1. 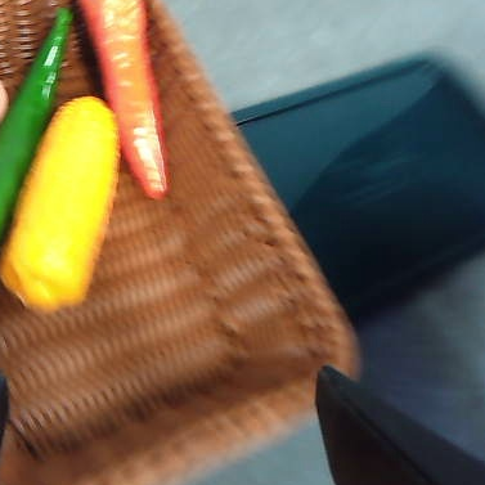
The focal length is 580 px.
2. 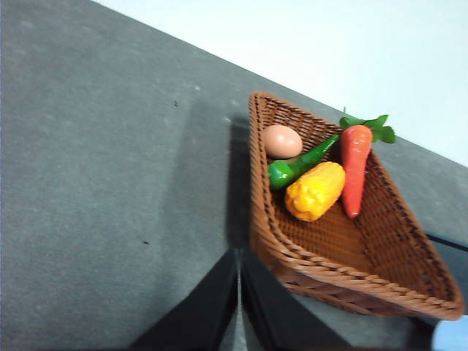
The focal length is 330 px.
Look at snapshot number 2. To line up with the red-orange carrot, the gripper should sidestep right.
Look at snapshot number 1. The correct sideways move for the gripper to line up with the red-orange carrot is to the left.
